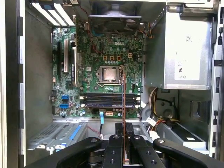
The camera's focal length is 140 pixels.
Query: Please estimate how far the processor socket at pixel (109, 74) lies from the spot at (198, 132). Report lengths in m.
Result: 0.241 metres.
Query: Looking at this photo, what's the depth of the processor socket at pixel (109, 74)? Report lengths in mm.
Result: 374 millimetres.
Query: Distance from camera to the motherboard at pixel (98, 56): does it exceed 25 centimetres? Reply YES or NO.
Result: YES.
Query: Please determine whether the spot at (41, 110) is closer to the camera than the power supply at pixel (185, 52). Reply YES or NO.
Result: NO.
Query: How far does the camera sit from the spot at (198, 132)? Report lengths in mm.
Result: 268 millimetres.
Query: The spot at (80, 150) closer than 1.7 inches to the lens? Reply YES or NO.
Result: NO.
